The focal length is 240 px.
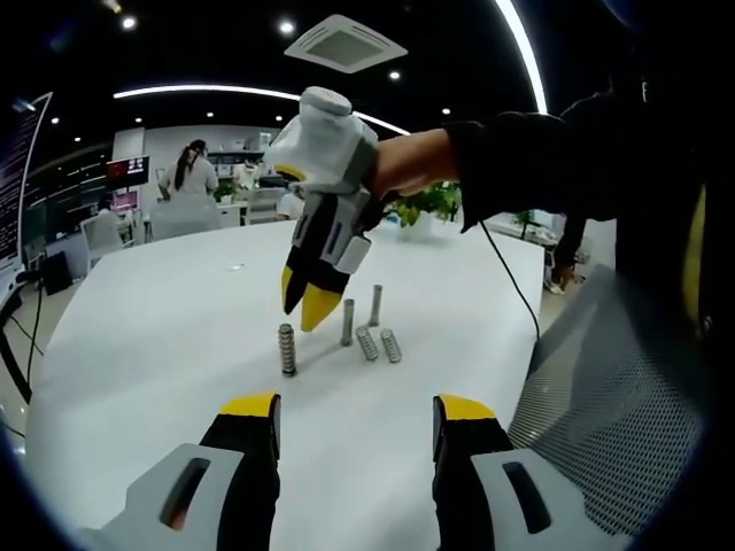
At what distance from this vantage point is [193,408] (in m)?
0.165

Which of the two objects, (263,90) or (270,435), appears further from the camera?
(263,90)

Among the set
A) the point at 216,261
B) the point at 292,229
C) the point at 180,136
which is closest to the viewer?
the point at 216,261

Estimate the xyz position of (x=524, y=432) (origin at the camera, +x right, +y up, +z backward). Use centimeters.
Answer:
(16.1, -14.7, -16.9)

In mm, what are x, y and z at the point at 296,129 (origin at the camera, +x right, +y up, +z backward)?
(-46, 110, -141)

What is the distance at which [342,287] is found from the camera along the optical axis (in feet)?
0.677

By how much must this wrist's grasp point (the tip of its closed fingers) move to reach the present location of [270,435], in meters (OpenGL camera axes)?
(-0.036, 0.005, 0.046)

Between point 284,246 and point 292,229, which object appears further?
point 292,229

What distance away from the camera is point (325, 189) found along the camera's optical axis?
200mm

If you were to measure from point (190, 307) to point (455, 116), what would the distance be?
550.2 centimetres

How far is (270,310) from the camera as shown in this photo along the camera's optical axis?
1.164 feet

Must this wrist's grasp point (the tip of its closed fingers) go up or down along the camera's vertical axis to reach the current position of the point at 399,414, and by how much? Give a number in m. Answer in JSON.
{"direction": "down", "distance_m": 0.060}

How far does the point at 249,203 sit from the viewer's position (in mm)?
2794

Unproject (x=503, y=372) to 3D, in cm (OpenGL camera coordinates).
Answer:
(17.5, -10.9, -25.2)

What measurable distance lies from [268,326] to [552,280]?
4100mm

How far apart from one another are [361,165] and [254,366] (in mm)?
226

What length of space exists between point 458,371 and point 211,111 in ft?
20.472

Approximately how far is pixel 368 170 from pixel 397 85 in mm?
4506

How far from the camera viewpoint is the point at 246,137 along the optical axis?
454.2 cm

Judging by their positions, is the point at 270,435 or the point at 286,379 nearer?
the point at 270,435

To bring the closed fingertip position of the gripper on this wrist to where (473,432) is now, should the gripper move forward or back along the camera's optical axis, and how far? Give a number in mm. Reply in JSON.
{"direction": "back", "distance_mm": 45}

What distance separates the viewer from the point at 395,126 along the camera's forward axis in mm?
4889

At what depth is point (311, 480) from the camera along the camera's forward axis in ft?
0.427

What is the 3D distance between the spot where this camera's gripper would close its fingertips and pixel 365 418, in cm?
9.7

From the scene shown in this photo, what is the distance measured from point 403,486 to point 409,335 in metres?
0.212

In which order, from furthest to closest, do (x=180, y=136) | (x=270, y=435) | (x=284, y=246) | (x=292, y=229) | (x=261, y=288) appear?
(x=180, y=136), (x=292, y=229), (x=284, y=246), (x=261, y=288), (x=270, y=435)

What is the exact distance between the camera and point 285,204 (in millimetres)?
2065
